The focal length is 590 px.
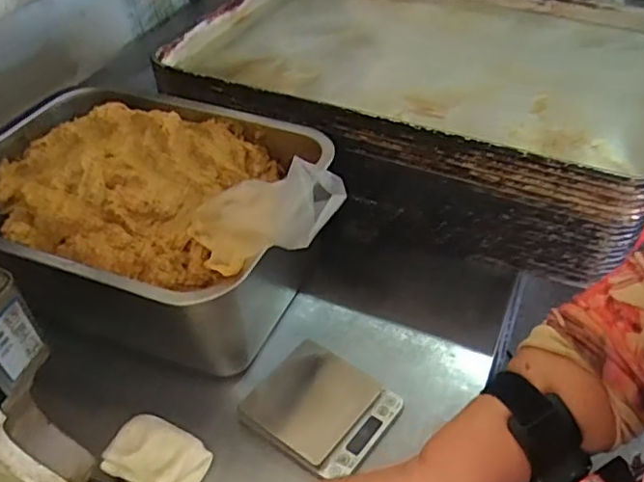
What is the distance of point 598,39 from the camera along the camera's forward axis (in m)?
0.82

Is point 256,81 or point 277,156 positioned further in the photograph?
point 256,81

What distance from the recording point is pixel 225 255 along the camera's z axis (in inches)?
19.14

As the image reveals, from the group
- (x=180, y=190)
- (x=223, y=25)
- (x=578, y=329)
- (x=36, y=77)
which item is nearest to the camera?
(x=578, y=329)

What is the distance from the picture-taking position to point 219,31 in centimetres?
80.9

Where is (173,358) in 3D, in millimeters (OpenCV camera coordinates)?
(-149, 121, 615)

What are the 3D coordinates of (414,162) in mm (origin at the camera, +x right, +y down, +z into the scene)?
(101, -85, 630)

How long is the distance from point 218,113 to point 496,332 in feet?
1.28

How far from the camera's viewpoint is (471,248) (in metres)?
0.67

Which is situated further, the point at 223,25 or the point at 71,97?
the point at 223,25

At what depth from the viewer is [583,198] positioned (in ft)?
1.83

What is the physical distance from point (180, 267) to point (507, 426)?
1.027ft

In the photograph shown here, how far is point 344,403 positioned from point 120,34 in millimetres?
898

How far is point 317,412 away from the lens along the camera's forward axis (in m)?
0.55

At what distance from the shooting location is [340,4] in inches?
35.29

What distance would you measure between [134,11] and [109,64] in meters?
0.12

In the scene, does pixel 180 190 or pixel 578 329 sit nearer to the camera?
pixel 578 329

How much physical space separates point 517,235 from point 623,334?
0.32 meters

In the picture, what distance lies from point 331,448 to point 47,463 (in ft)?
0.73

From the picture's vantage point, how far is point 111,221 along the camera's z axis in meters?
0.54

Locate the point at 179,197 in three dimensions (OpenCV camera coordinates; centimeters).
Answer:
(-14.0, -4.3, 61.0)

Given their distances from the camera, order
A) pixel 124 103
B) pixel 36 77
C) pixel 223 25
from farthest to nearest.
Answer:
pixel 36 77, pixel 223 25, pixel 124 103

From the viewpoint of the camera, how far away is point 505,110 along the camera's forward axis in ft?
2.15
